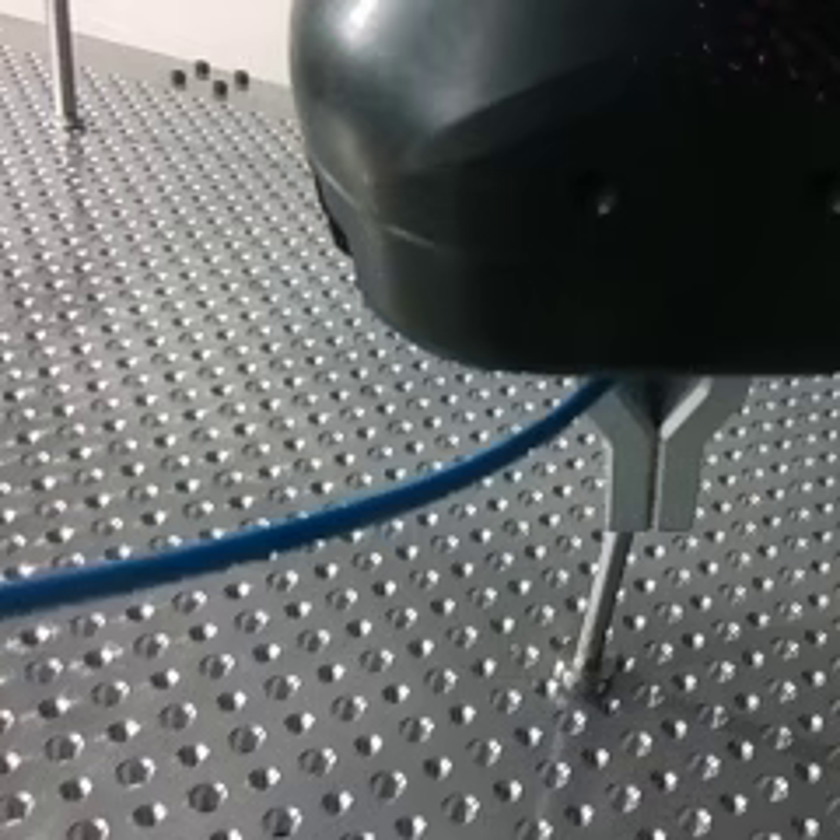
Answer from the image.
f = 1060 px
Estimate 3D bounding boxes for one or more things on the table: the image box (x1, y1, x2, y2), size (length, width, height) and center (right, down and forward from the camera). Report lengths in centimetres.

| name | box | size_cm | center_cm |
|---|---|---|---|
| metal rod | [567, 532, 634, 690] | [0.9, 0.4, 5.7] | [5.1, 5.7, 30.1] |

